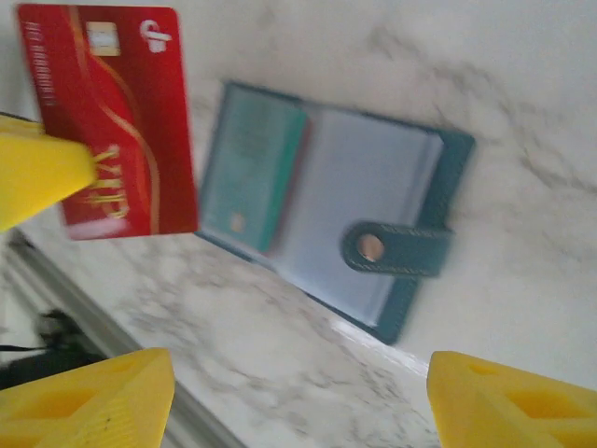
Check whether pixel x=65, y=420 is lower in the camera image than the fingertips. Yes.
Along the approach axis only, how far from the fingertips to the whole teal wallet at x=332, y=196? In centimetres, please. Estimated 10.8 centimetres.
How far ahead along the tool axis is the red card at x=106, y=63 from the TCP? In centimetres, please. I'd say 7.3 centimetres.
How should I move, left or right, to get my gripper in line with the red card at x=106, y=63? Going by the photo, left.
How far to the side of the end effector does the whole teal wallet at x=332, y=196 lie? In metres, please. Close to 0.016 metres to the right.
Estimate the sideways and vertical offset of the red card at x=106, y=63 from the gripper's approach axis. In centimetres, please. Move the gripper 7.0 centimetres to the left and 7.1 centimetres up.
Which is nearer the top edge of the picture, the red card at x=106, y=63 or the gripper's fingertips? The red card at x=106, y=63 is closer to the top edge than the gripper's fingertips.
